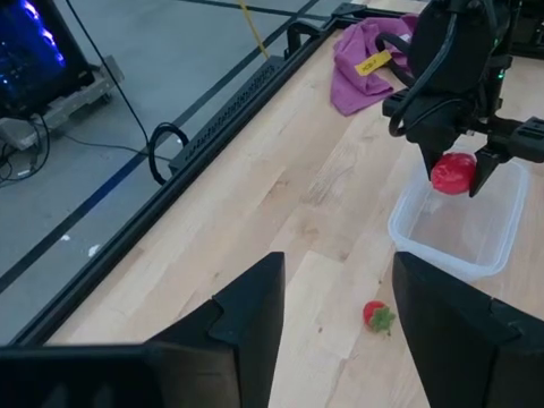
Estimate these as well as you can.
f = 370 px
Which is farther from the spot the photo was taken from, the spot at (x=398, y=351) or the spot at (x=484, y=211)?
the spot at (x=484, y=211)
Which is at less depth: the spot at (x=146, y=388) or the spot at (x=88, y=300)?
the spot at (x=146, y=388)
closer one? the spot at (x=475, y=184) / the spot at (x=340, y=167)
the spot at (x=475, y=184)
What's the range from the camera to the spot at (x=452, y=279)? No need to be exact.
3 in
The spot at (x=452, y=279) is how far from the spot at (x=88, y=300)? No need to be exact.
18 in
